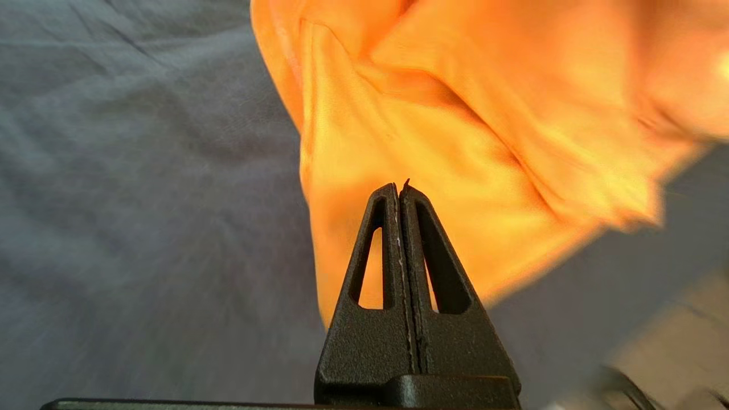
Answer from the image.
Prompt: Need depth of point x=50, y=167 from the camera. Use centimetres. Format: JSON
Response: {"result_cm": 15.1}

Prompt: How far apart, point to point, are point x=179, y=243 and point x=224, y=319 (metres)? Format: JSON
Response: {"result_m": 0.036}

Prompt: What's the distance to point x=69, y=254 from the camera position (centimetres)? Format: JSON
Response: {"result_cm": 14.3}

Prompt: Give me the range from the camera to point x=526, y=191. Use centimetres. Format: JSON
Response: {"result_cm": 16.1}

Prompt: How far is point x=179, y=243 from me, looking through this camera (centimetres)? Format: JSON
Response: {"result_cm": 15.0}

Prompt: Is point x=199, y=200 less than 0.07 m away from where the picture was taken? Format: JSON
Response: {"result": false}

